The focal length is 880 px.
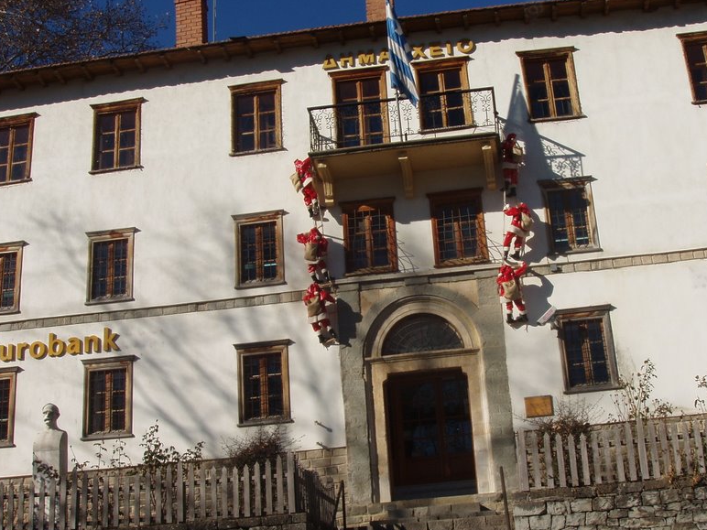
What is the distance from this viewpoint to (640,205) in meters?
18.1

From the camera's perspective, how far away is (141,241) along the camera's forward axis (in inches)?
770

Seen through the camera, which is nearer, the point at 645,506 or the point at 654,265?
the point at 645,506

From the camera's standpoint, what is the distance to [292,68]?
20137mm

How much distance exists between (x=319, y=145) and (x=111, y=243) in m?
5.12

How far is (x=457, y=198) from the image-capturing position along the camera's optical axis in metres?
18.6

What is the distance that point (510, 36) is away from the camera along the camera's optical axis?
19593 millimetres

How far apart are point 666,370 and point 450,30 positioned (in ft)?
28.7

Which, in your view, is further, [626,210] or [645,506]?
[626,210]

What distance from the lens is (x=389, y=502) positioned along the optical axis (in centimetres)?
1701

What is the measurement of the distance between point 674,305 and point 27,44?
2101 centimetres

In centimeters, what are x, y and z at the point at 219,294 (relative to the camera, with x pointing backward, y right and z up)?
(-1882, -283, -62)

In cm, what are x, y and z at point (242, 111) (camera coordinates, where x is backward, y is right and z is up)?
(-2020, -251, 347)

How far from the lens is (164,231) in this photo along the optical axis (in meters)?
19.5

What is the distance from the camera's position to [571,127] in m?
18.8

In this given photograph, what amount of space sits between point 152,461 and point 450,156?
853 cm

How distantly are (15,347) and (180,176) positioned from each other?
5091 mm

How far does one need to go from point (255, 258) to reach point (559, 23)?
8.50 meters

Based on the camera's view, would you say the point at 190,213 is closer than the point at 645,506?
No

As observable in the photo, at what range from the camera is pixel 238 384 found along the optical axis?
1813 cm

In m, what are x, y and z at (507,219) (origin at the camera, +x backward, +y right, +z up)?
(-18.16, 3.19, 0.95)
